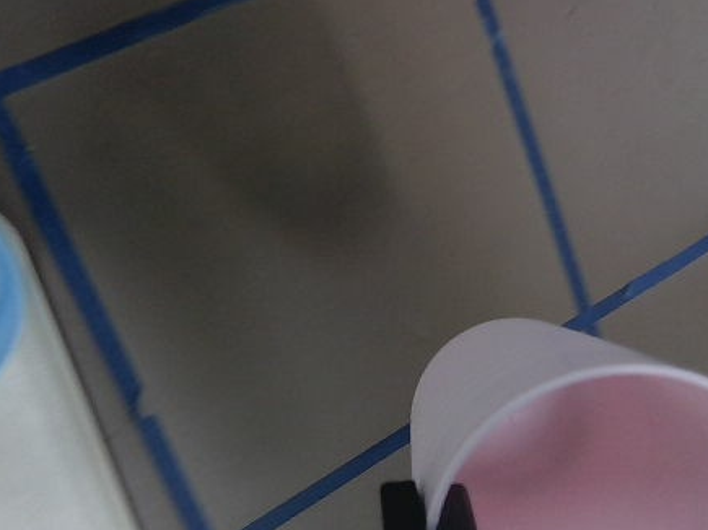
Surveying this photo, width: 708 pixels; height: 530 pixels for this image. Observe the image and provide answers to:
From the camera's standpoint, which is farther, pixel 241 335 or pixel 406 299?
pixel 406 299

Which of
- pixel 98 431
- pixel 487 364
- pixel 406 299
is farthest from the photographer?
pixel 406 299

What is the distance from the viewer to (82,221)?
0.334 meters

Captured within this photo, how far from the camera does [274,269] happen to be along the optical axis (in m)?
0.369

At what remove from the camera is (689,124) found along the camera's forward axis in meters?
0.459

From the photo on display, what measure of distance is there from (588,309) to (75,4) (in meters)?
0.315

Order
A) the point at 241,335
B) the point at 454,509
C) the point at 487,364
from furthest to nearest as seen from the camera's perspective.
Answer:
1. the point at 241,335
2. the point at 487,364
3. the point at 454,509

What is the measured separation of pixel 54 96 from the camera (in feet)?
1.066

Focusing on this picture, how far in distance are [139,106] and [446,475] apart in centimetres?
25.1

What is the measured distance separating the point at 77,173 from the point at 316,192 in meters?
0.111

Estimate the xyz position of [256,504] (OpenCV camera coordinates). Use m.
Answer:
(-0.048, 0.119, 0.375)

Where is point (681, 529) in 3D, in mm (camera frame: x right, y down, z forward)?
(78, 63, 178)

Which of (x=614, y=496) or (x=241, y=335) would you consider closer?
(x=614, y=496)

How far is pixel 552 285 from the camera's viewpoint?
43.2cm

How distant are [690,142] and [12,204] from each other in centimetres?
38.1

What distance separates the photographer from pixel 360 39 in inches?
14.75

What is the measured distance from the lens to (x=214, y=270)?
1.174ft

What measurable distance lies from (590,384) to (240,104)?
0.704 feet

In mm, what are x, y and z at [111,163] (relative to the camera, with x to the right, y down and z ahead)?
(-108, -45, 336)

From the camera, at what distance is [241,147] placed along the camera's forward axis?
0.357 metres

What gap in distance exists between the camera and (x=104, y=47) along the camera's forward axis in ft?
1.086

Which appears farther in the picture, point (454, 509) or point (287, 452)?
point (287, 452)

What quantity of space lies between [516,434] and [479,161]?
210mm
